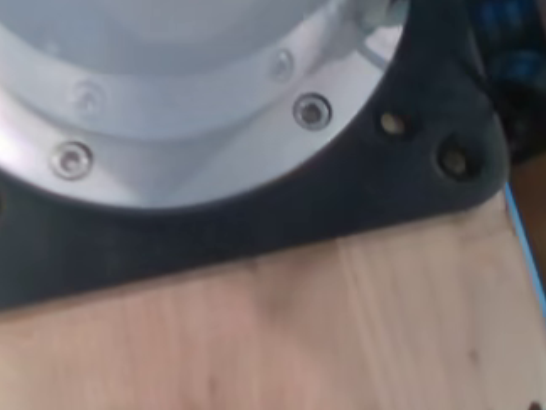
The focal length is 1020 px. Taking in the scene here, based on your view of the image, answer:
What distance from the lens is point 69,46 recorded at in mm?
182

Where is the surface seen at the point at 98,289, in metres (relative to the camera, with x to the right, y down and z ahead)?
(-0.039, 0.019, 0.229)

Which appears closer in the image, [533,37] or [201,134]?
[201,134]

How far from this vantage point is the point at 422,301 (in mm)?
241

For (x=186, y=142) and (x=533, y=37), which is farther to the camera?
(x=533, y=37)

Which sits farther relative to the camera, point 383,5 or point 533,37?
point 533,37

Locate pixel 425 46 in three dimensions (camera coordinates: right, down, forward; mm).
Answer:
(37, -39, 250)

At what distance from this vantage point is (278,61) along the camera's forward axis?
0.216m

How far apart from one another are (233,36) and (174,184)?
0.049 metres

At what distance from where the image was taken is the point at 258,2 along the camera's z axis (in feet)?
0.563

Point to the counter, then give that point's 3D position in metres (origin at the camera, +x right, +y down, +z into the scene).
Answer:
[216,375], at (-0.013, 0.038, 0.231)

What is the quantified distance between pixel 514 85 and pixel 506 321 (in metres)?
0.055

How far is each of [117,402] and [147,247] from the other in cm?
3.4

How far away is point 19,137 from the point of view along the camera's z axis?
0.222 meters

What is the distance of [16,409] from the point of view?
0.225 metres

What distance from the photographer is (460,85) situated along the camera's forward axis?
0.820 ft

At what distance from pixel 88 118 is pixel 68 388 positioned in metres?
0.059

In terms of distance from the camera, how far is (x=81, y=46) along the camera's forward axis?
0.181 metres
